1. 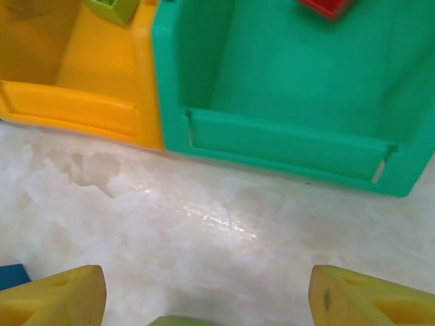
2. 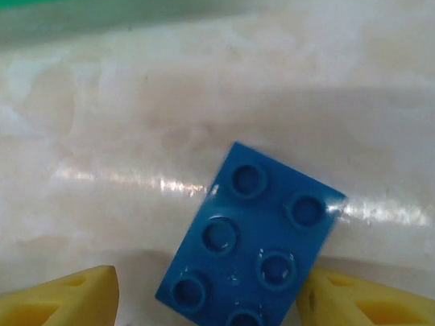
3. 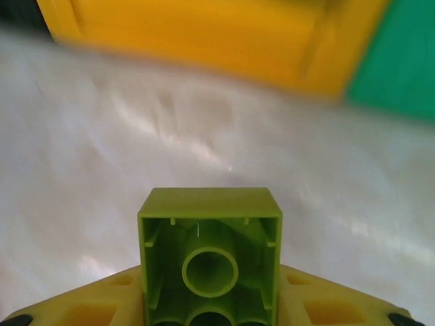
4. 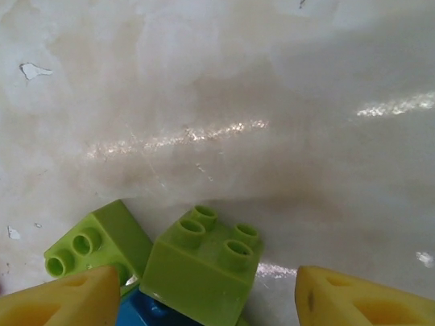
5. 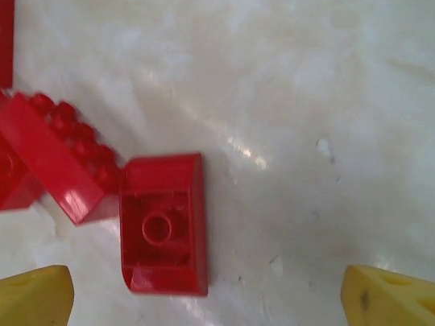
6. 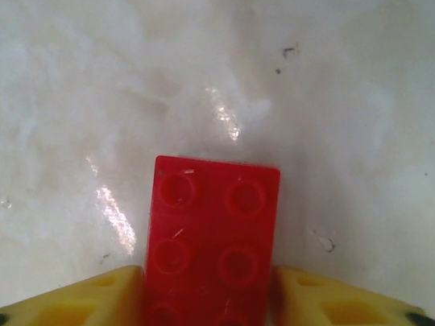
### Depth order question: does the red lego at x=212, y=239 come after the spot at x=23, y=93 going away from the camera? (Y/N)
N

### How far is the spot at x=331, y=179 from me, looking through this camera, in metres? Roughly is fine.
About 0.09 m from the camera.

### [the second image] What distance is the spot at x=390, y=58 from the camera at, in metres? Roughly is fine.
It's about 0.10 m away.

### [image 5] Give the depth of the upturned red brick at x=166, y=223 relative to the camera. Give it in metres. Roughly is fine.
Estimated at 0.13 m.

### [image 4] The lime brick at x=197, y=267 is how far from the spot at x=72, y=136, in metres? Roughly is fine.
It comes to 0.08 m.

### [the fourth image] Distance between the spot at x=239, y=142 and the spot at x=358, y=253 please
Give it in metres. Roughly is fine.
They're about 0.06 m apart.

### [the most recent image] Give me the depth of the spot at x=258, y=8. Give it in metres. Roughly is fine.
The spot at x=258, y=8 sits about 0.10 m away.

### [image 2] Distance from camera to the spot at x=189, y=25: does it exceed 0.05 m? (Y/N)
Y

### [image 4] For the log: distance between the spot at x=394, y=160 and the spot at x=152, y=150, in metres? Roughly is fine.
About 0.09 m.

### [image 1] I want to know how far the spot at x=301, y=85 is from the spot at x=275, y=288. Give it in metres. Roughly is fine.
The distance is about 0.12 m.

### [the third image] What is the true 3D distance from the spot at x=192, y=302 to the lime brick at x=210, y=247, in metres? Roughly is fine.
The distance is about 0.02 m.

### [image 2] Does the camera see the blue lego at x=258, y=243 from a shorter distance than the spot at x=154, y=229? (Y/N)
Y

